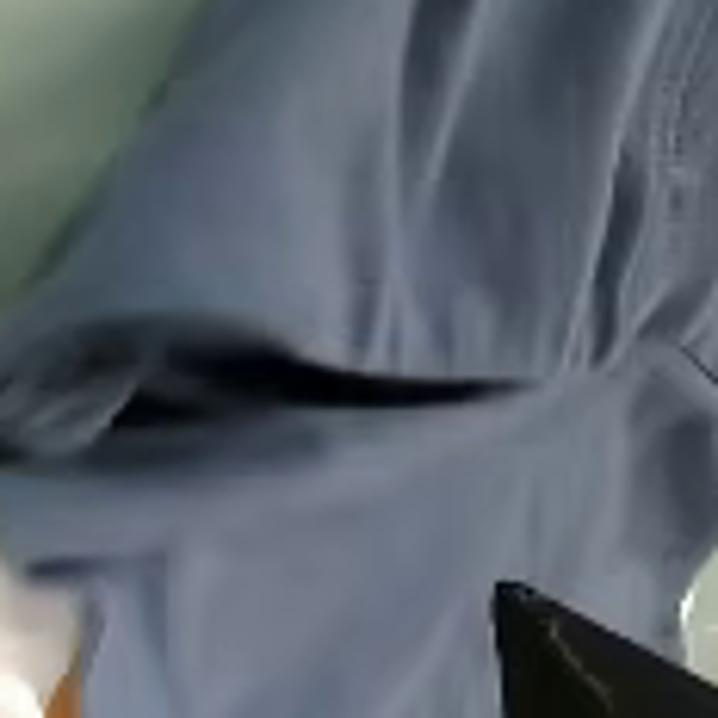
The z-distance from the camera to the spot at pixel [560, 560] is 0.31 m.
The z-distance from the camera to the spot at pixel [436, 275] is 0.24 m.
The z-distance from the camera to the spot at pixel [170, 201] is 0.19 m.
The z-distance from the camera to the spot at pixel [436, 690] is 0.30 m.
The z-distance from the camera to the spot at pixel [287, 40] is 0.20 m.
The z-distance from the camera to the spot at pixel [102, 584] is 0.21 m.
